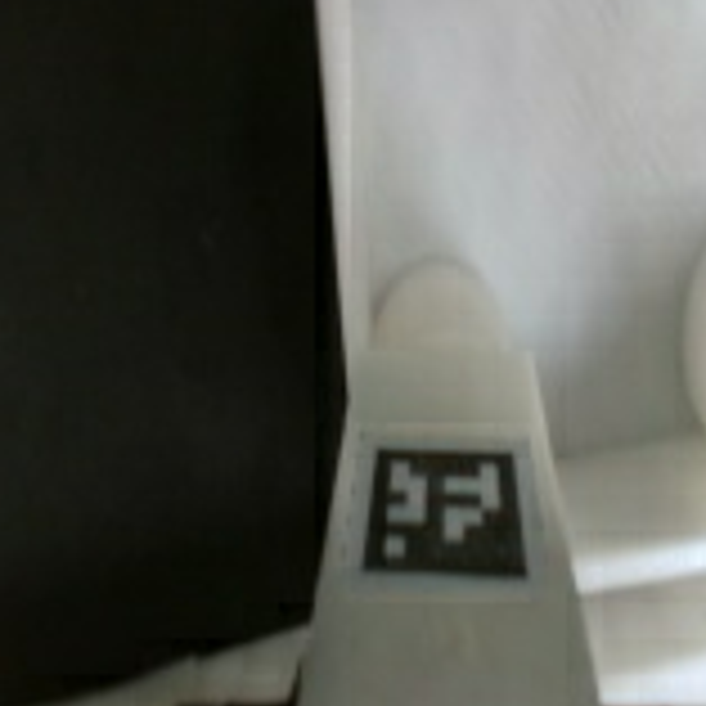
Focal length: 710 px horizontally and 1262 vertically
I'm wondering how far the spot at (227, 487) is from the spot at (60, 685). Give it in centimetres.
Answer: Estimated: 5.0 centimetres.
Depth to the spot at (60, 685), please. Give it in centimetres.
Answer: About 17.2 centimetres.
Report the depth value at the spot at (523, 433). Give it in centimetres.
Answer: Roughly 9.3 centimetres from the viewpoint.
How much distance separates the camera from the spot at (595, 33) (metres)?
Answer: Depth: 0.136 metres.
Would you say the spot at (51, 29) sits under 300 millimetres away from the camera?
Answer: yes
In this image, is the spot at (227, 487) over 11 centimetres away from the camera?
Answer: yes
